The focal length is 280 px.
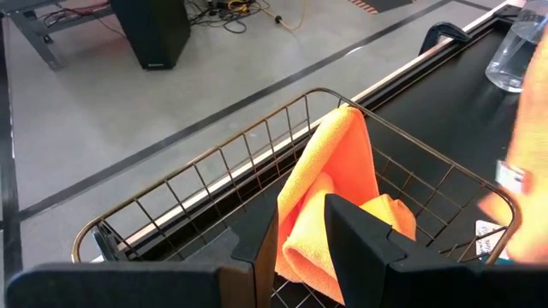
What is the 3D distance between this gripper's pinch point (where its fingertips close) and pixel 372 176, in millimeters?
190

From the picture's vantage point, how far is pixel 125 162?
1527 mm

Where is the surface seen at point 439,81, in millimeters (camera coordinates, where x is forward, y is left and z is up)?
(503, -299, 137)

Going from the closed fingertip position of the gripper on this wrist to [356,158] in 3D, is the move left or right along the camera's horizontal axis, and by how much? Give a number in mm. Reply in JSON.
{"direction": "right", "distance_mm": 70}

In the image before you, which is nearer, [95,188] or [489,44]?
[489,44]

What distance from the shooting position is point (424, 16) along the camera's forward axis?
2438mm

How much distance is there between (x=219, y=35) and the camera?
238.4 cm

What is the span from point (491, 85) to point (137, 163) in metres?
1.545

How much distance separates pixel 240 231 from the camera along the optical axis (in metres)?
0.073

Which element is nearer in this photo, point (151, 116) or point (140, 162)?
point (140, 162)

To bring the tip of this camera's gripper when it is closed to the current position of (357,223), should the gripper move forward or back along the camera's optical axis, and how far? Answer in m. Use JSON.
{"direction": "back", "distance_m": 0.032}

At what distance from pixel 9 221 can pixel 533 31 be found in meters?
1.977

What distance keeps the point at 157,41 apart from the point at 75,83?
731 millimetres

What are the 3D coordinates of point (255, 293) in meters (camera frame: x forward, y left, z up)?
(0.063, 0.005, -0.031)

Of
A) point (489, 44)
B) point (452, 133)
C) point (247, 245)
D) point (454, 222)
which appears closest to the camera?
point (247, 245)

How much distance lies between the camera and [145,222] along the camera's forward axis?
50.05 inches

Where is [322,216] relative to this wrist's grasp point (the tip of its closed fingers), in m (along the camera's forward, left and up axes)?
(0.138, -0.031, -0.034)

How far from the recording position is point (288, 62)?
6.802 ft

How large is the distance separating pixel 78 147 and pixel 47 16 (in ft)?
4.540

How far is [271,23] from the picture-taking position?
247.1 centimetres

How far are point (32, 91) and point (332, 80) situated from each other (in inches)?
85.93

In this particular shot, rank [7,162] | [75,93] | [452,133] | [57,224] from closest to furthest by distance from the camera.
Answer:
[452,133] < [57,224] < [7,162] < [75,93]

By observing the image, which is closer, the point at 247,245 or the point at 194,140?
the point at 247,245

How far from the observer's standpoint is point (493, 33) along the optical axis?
58.8cm

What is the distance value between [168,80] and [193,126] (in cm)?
56.3

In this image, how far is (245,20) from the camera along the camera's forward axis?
254.5cm

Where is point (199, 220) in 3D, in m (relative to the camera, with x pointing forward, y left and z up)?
(0.342, 0.094, -0.079)
